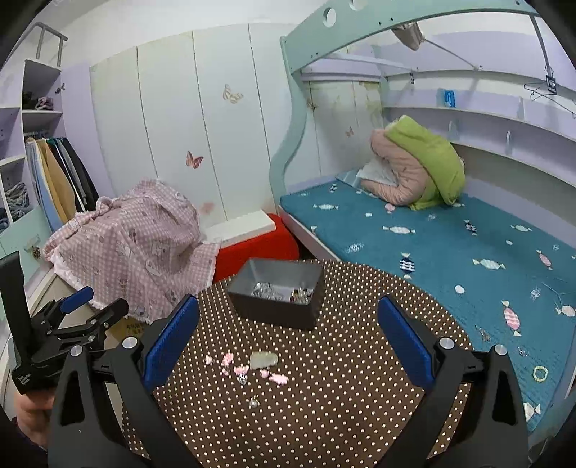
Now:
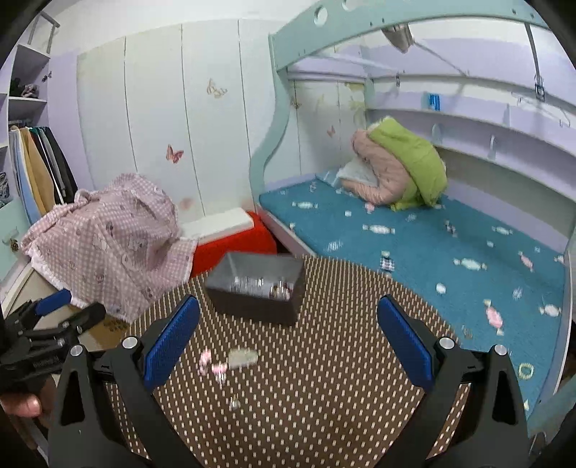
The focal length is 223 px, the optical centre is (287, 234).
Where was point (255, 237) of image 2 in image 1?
[277, 240]
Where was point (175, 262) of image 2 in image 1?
[198, 265]
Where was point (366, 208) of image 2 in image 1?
[386, 208]
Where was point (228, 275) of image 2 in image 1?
[250, 281]
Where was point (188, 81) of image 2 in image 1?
[203, 87]
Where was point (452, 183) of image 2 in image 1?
[471, 180]
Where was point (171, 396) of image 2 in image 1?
[193, 395]
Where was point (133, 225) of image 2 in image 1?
[156, 231]
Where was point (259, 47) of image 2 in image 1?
[271, 50]
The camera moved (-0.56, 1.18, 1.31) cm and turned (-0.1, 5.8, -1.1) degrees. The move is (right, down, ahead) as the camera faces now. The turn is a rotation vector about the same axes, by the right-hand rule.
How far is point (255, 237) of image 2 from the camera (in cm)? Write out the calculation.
In image 1: (277, 240)
Lens distortion: small
Corrected for the turn = (277, 240) rotated by (0.1, -5.8, 1.1) degrees = (254, 239)
Disparity in y = 239 - 237 = 2 px, too small to triangulate
Depth by eye ≈ 138.4 cm
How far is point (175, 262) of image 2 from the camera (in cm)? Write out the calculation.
In image 1: (198, 265)
Lens distortion: too large to triangulate
Depth by eye ≈ 116.1 cm
